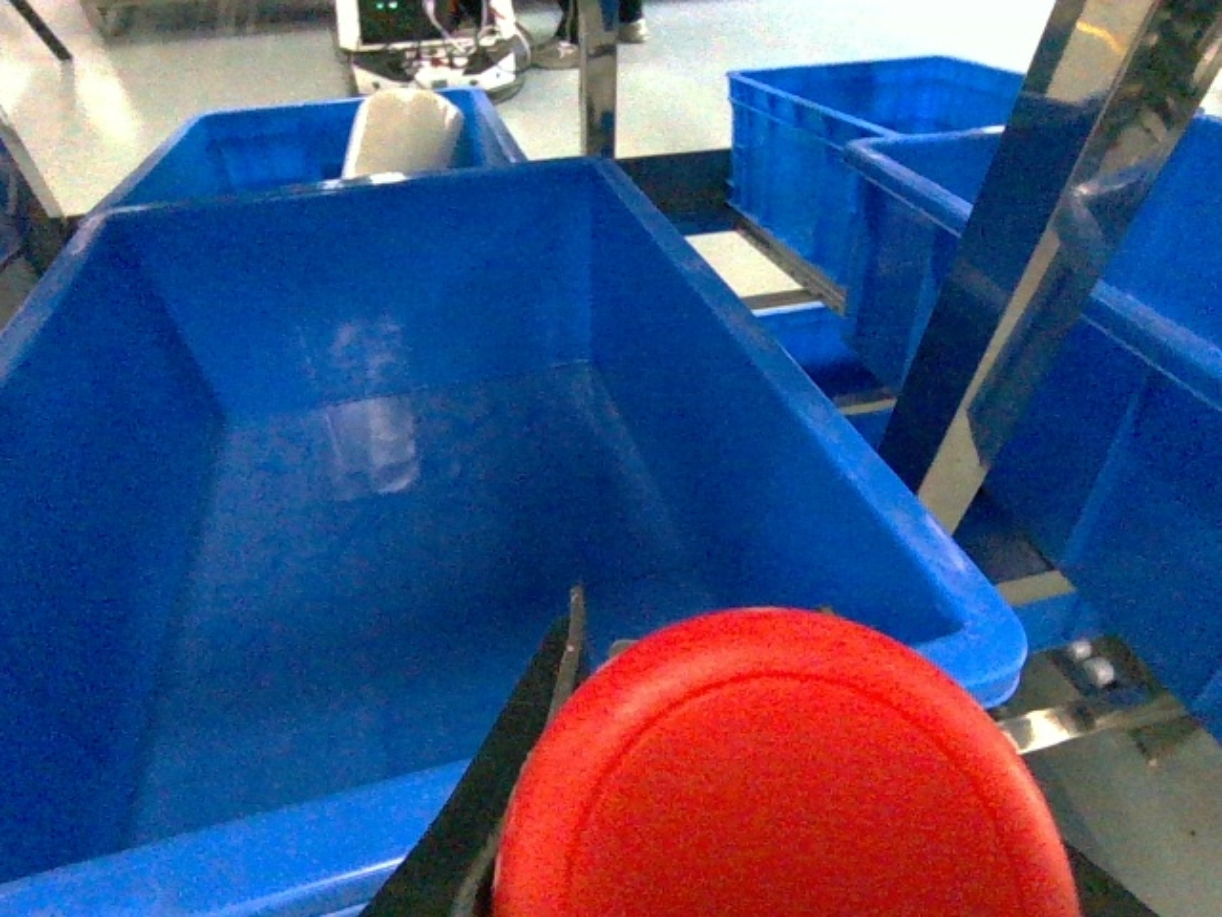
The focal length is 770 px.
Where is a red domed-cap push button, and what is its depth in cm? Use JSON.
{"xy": [783, 767], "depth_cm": 5.8}
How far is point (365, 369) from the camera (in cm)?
61.4
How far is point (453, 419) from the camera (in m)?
0.603
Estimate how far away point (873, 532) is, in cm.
26.4
